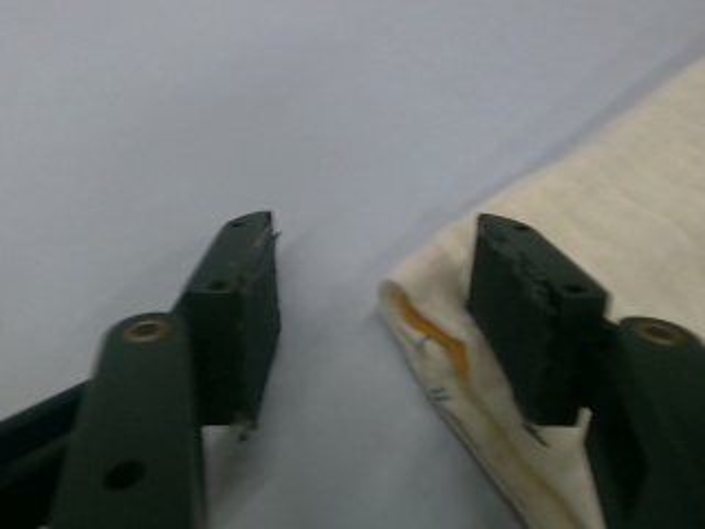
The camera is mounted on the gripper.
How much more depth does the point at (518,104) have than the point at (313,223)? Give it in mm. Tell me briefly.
Just about 21 mm.

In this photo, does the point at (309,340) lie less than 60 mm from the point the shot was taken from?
no

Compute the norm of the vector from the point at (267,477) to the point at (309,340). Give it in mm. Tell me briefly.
I'd say 30 mm.

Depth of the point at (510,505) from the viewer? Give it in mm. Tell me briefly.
It's 94 mm away.

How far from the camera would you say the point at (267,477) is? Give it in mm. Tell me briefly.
Around 98 mm.

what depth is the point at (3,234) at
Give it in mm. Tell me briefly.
113 mm or so.

